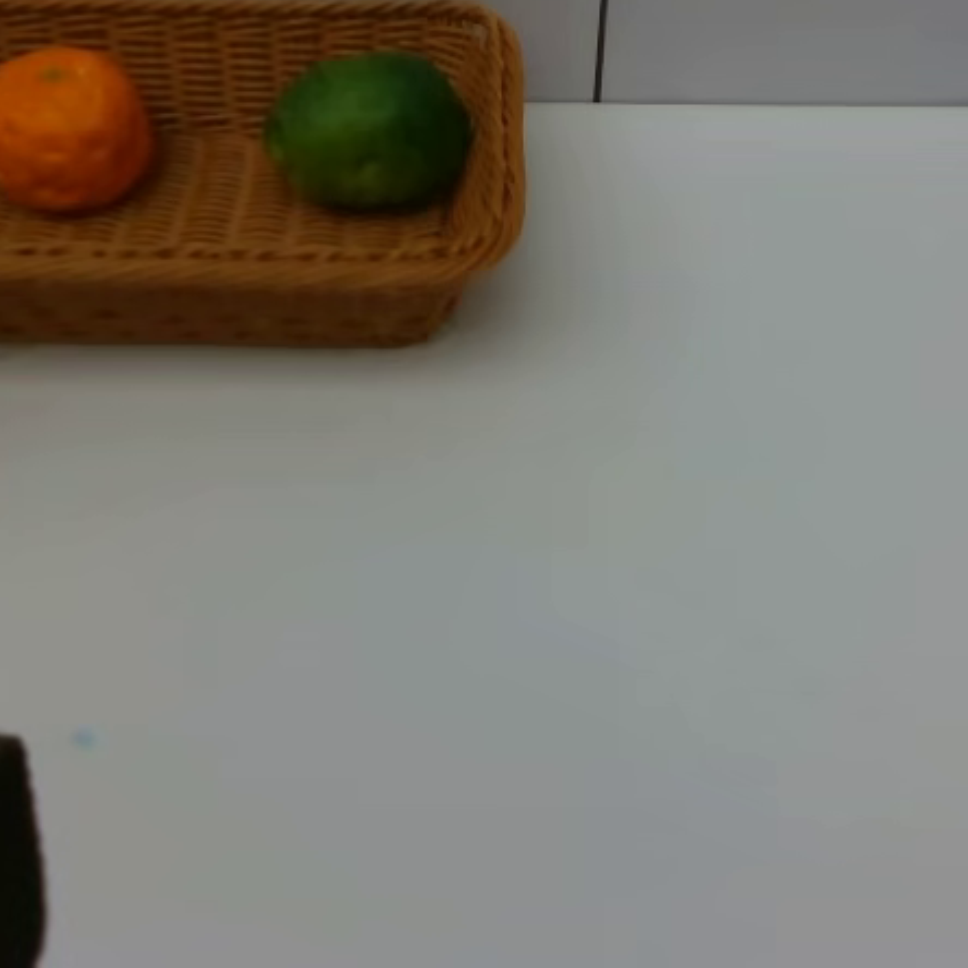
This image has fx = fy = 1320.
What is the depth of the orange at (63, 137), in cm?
58.0
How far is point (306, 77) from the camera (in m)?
0.58
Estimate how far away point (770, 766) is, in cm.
41.9
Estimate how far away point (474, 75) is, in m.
0.61
